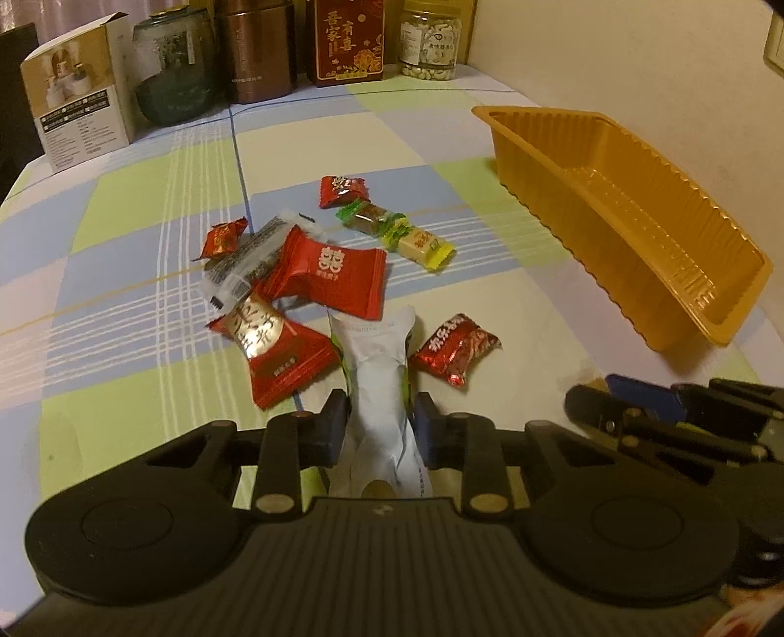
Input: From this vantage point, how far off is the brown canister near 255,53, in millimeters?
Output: 376
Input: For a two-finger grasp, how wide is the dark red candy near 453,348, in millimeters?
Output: 27
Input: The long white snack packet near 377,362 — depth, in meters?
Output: 0.158
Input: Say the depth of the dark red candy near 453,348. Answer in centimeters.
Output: 19.0
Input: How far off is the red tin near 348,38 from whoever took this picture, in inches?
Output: 16.2
